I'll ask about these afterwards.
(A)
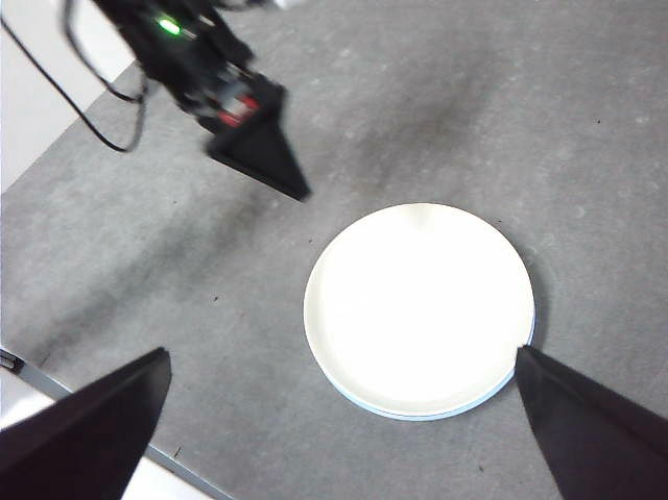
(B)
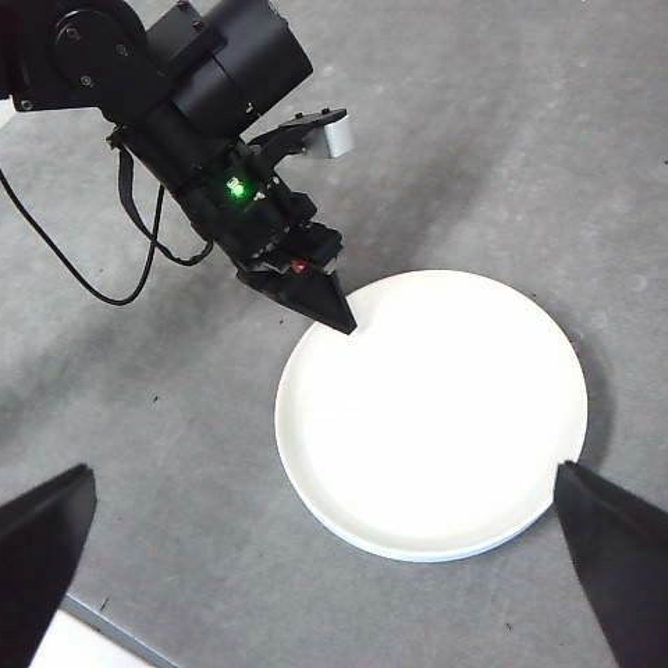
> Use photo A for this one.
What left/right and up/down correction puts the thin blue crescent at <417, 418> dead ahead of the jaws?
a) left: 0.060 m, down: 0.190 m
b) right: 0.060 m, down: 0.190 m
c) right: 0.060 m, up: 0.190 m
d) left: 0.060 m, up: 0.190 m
b)
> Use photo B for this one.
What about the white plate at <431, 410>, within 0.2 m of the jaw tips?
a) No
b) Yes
a)
